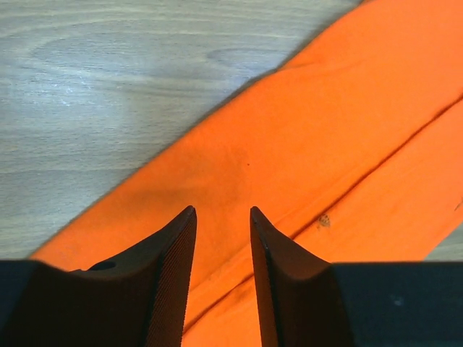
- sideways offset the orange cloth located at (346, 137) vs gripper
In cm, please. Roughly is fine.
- right by 9 centimetres
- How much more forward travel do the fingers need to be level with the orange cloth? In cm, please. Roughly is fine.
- about 7 centimetres
